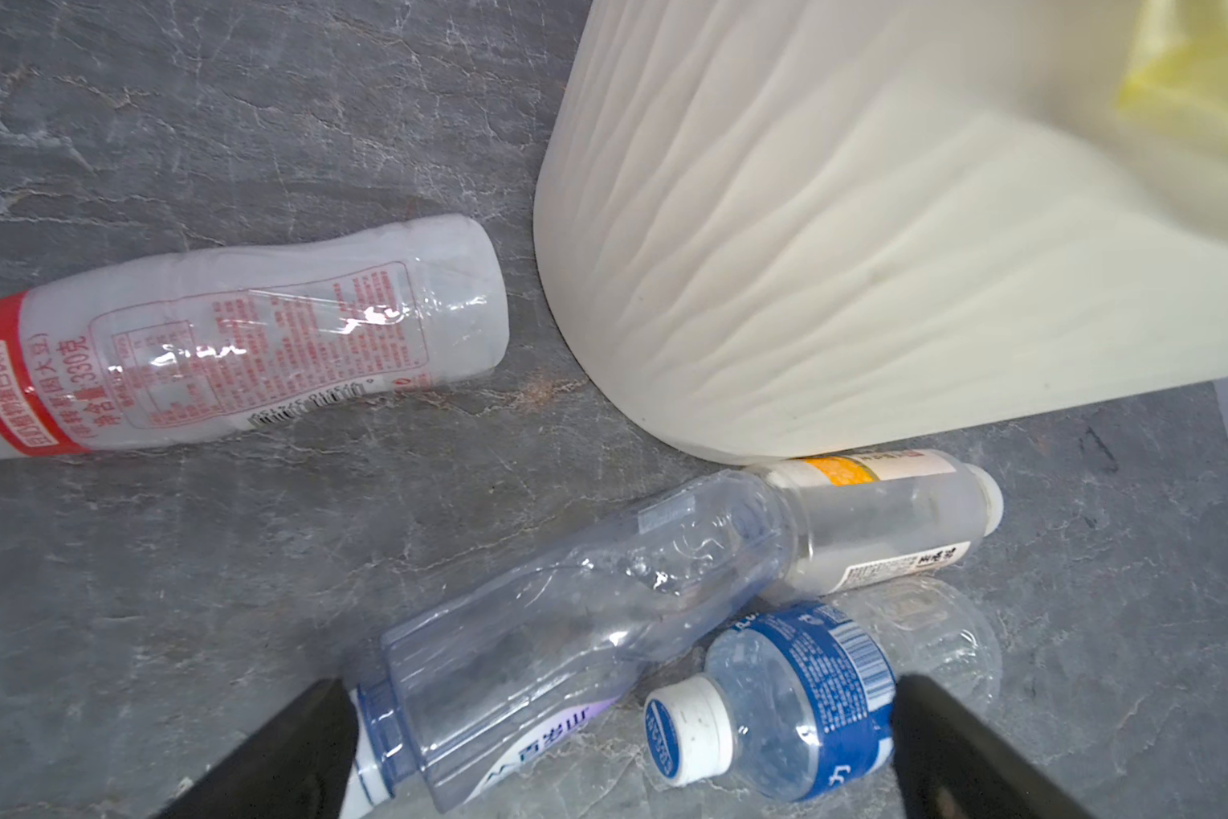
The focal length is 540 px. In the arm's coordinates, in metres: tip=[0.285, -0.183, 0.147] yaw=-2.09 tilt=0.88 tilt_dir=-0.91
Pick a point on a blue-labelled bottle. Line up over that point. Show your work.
Blue-labelled bottle: pixel (507, 667)
Where the gripper would land: (493, 668)
Offset right in the image ≈ 0.004 m
Offset up in the image ≈ 0.000 m
Image right, in the arm's axes = (cos(yaw), sin(yaw)) = (cos(-2.09), sin(-2.09)) = (-0.496, -0.868)
Image up, in the arm's axes = (-sin(yaw), cos(yaw)) = (0.868, -0.496)
Move = offset right × image right + offset up × image up = 0.004 × (-0.496, -0.868) + 0.000 × (0.868, -0.496) = (-0.002, -0.003) m
New position = tip + move = (0.285, -0.183) + (-0.002, -0.003) = (0.283, -0.186) m
Length of the move = √((-0.002)² + (-0.003)²) = 0.004 m
Lined up before moving (within 0.02 m)? 0.004 < 0.02, so yes
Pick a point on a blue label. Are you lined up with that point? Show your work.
Blue label: pixel (834, 654)
Where the gripper would land: (493, 668)
Offset right in the image ≈ 0.131 m
Offset up in the image ≈ -0.001 m
Image right, in the arm's axes = (cos(yaw), sin(yaw)) = (cos(-2.09), sin(-2.09)) = (-0.496, -0.868)
Image up, in the arm's axes = (-sin(yaw), cos(yaw)) = (0.868, -0.496)
Move = offset right × image right + offset up × image up = 0.131 × (-0.496, -0.868) + (-0.001) × (0.868, -0.496) = (-0.066, -0.113) m
New position = tip + move = (0.285, -0.183) + (-0.066, -0.113) = (0.219, -0.296) m
Length of the move = √((-0.066)² + (-0.113)²) = 0.131 m
Lined up (within 0.02 m)? 0.131 ≥ 0.02, so no
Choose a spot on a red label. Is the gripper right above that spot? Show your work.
Red label: pixel (9, 399)
Where the gripper would land: (493, 668)
Offset right in the image ≈ -0.133 m
Offset up in the image ≈ 0.067 m
Image right, in the arm's axes = (cos(yaw), sin(yaw)) = (cos(-2.09), sin(-2.09)) = (-0.496, -0.868)
Image up, in the arm's axes = (-sin(yaw), cos(yaw)) = (0.868, -0.496)
Move = offset right × image right + offset up × image up = -0.133 × (-0.496, -0.868) + 0.067 × (0.868, -0.496) = (0.124, 0.082) m
New position = tip + move = (0.285, -0.183) + (0.124, 0.082) = (0.409, -0.101) m
Length of the move = √(0.124² + 0.082²) = 0.149 m
Lined up (within 0.02 m)? 0.149 ≥ 0.02, so no
